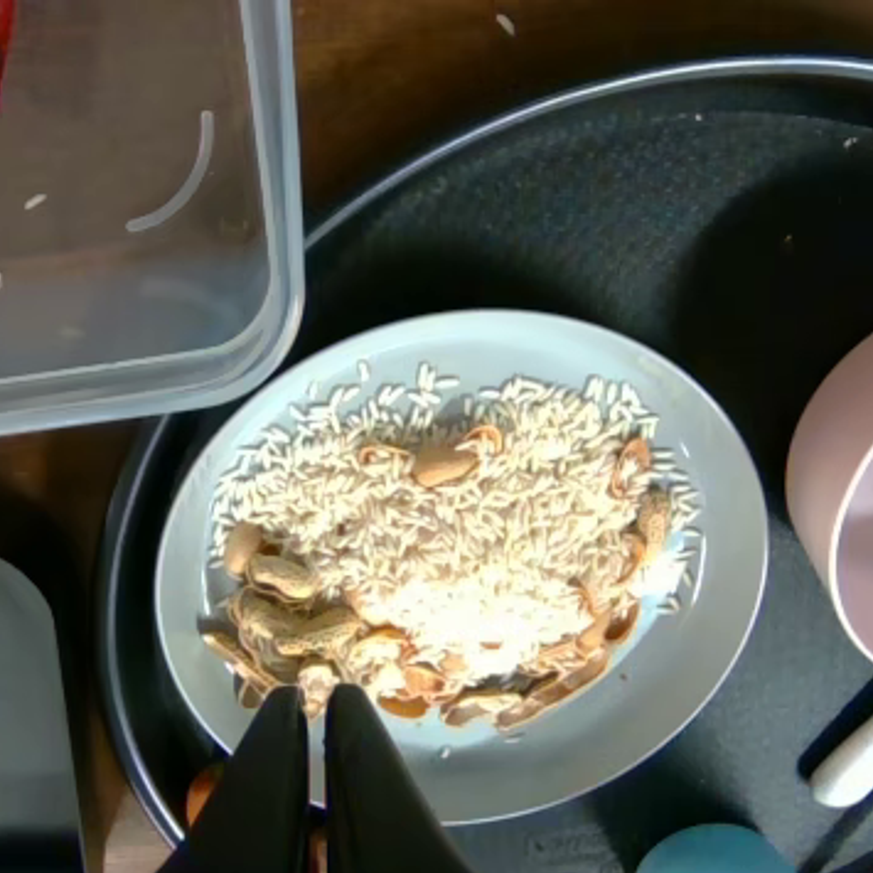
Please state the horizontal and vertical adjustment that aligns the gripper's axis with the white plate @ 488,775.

60 millimetres to the right / 162 millimetres down

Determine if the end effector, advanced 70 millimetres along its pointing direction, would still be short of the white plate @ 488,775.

yep

